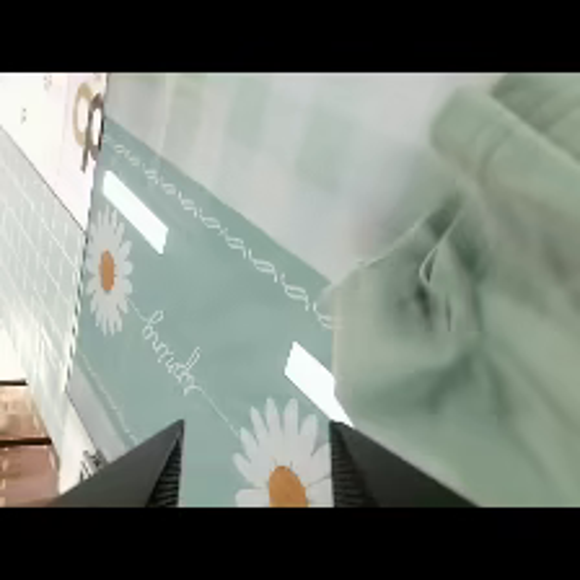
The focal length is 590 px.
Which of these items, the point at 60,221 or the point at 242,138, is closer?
the point at 242,138

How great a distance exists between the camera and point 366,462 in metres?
0.16

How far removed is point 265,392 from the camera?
0.38 metres

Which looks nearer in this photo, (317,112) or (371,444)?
(371,444)

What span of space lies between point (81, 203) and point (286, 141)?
1.277ft

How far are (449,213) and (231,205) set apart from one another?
0.585 ft

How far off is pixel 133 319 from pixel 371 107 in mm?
338

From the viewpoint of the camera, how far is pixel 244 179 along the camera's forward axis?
383mm

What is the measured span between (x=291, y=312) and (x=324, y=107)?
114 mm

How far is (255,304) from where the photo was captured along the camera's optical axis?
1.253 ft

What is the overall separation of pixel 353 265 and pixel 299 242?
0.158ft

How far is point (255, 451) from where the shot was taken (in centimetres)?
39.3

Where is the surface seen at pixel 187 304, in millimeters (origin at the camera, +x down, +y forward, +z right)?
(-14, 464, -50)

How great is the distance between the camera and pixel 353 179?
0.29m

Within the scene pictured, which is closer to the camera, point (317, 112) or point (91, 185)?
point (317, 112)

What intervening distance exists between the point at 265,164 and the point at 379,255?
0.368 feet

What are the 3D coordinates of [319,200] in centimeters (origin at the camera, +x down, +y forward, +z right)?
(-6.5, 31.8, 3.6)

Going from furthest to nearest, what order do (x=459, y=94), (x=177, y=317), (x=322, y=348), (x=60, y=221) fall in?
(x=60, y=221), (x=177, y=317), (x=322, y=348), (x=459, y=94)

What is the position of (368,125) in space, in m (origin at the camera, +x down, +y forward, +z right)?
(-0.094, 0.283, 0.056)

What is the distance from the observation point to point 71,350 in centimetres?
73.1

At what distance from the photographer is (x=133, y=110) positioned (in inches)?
20.79

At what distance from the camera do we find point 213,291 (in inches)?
16.81

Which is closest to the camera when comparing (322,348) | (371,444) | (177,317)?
(371,444)
